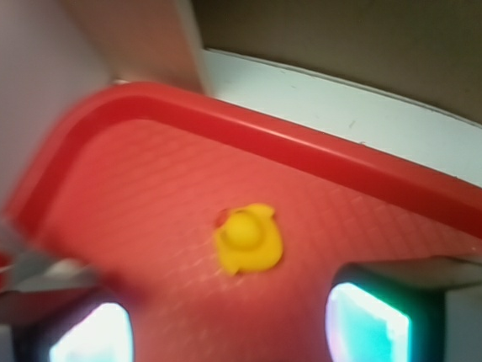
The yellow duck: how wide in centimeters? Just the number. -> 3.2
